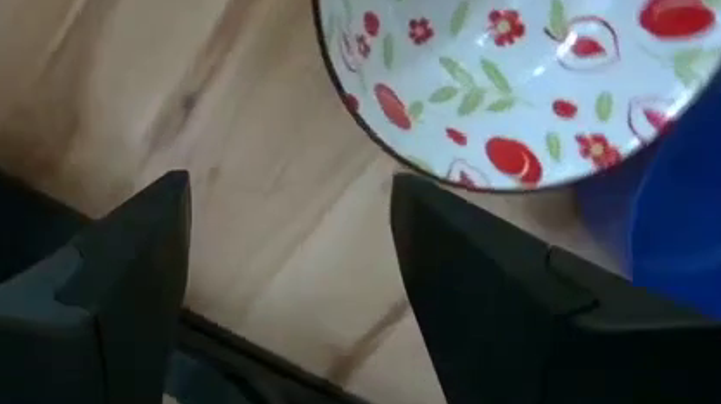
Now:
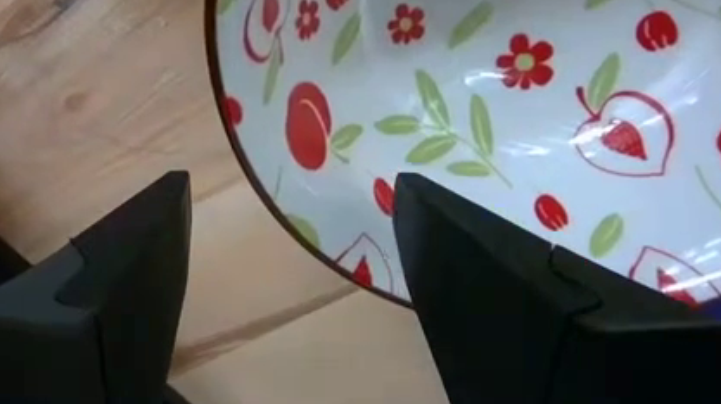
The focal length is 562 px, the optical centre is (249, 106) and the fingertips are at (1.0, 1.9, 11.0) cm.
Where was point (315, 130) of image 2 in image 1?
[397, 109]
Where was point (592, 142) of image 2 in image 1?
[567, 56]
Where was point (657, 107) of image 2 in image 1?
[595, 19]
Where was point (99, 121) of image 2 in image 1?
[235, 180]
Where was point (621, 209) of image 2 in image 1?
[606, 87]
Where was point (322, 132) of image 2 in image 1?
[401, 109]
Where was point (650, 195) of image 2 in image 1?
[619, 72]
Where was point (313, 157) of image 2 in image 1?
[404, 123]
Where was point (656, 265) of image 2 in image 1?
[642, 108]
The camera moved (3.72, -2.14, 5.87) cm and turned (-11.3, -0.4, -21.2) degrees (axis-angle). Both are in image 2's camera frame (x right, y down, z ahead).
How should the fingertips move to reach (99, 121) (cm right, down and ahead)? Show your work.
Same point in image 1: (235, 180)
Lens distortion: small
With the camera's turn undone = (235, 180) rotated by (11.3, 0.4, 21.2) degrees = (234, 62)
Disparity in x = 234 − 99 = 135 px
Pixels from centre = 234 − 249 = -15 px
Depth = (focal length × move right − pixels from centre × move ahead) ÷ disparity = (562 × 3.72 − (-15) × 5.87) ÷ 135 = (2090.64 − (-88.05)) ÷ 135 = 2178.69 ÷ 135 = 16.1 cm
Right of the camera = (x − centre x) × depth ÷ focal length = (99 − 249) × 16.1 ÷ 562 = -4.3 cm
Down from the camera = (y − centre y) × depth ÷ focal length = (121 − 106) × 16.1 ÷ 562 = 0.4 cm
Offset = (right, down, depth) − fingertips = (-4.3, 0.4, 16.1) − (1.0, 1.9, 11.0) = (-5.3, -1.5, 5.1) cm
Between the fingers? no
